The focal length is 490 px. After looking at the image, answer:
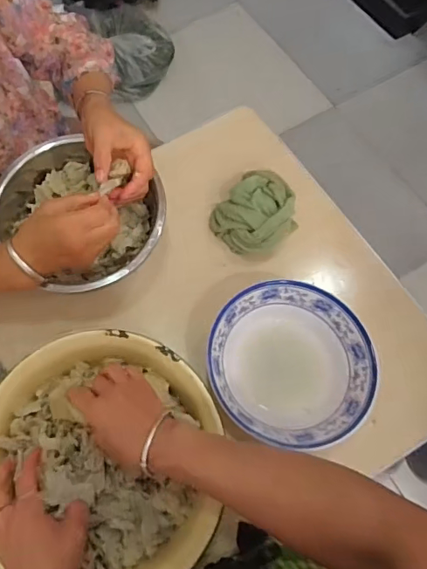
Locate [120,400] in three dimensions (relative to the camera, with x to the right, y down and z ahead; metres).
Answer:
(-0.097, 0.115, 0.500)

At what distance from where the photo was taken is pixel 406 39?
1.78m

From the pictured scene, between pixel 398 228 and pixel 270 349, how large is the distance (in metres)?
1.22

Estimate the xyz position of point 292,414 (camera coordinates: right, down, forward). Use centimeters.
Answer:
(9.3, 16.0, 65.6)

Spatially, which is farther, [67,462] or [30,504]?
[67,462]

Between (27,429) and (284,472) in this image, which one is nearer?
(284,472)

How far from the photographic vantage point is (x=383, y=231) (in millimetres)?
1787

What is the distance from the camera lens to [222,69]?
2.13 m

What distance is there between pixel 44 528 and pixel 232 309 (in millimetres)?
321

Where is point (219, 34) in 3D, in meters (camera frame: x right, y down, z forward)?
(0.020, -1.082, 2.040)

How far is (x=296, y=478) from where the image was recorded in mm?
420

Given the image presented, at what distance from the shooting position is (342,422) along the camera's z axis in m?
0.61

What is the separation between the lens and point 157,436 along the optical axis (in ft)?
1.57

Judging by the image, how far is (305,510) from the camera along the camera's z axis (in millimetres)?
396

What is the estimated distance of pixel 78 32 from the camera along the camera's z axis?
0.74m

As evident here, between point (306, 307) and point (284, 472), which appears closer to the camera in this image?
point (284, 472)

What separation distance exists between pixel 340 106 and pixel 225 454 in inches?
59.35

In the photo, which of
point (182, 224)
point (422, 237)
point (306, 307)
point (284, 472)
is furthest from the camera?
point (422, 237)

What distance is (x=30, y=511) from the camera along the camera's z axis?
45.3 centimetres

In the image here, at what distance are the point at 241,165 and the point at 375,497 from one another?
1.646 ft

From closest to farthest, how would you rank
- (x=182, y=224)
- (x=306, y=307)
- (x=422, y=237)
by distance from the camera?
(x=306, y=307)
(x=182, y=224)
(x=422, y=237)

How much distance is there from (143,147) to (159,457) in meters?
0.37

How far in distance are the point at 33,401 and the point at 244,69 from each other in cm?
193.1
